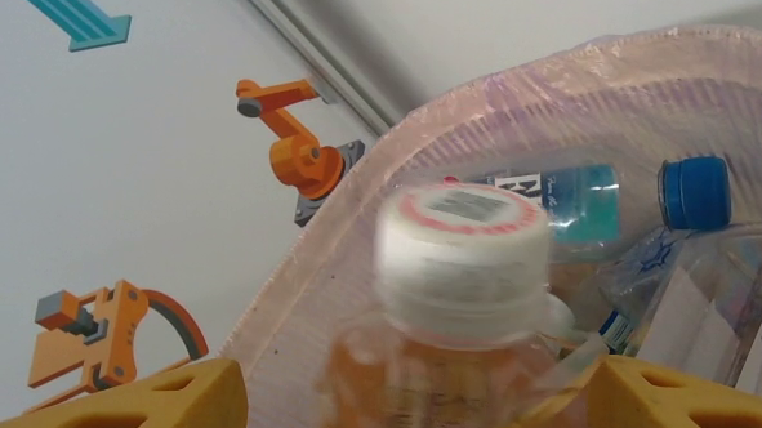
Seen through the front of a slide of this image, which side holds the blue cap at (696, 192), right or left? right
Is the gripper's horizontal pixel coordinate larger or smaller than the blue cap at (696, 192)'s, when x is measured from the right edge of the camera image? larger
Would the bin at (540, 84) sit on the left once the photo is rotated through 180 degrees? yes
